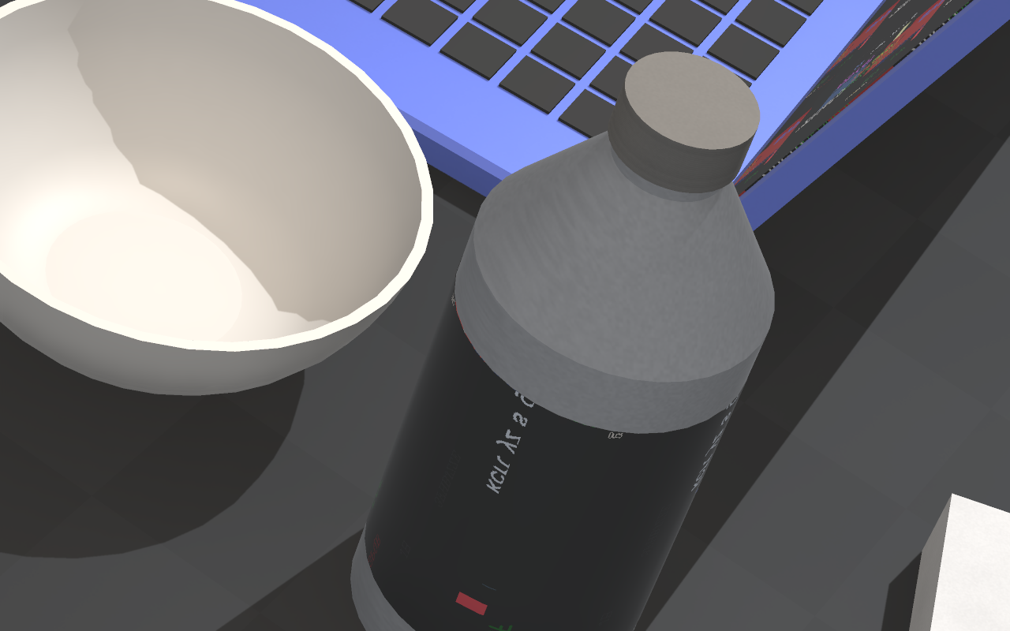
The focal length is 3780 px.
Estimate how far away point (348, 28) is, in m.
1.03
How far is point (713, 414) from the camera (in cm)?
83.3
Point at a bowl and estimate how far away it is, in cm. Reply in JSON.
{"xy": [196, 192], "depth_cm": 97.7}
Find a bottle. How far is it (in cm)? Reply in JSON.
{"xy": [577, 374], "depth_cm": 81.1}
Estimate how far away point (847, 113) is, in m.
0.94
